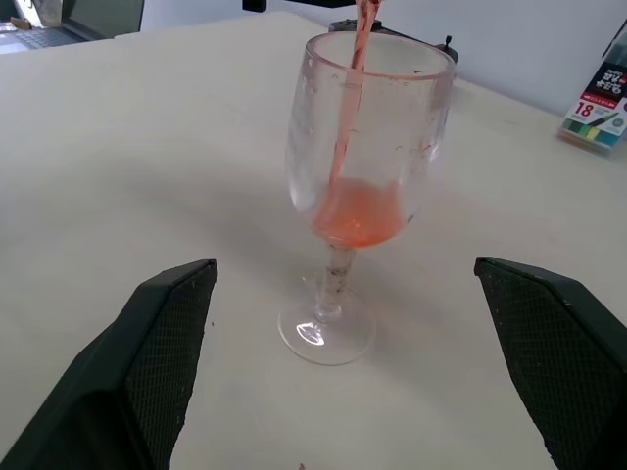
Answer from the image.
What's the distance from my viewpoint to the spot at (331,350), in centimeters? Somewhere near 24.4 centimeters.
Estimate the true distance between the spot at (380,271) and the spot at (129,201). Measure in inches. It comes to 8.7 inches.
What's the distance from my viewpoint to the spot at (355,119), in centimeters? Maybe 14.8 centimeters.
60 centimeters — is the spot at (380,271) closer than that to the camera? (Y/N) Y
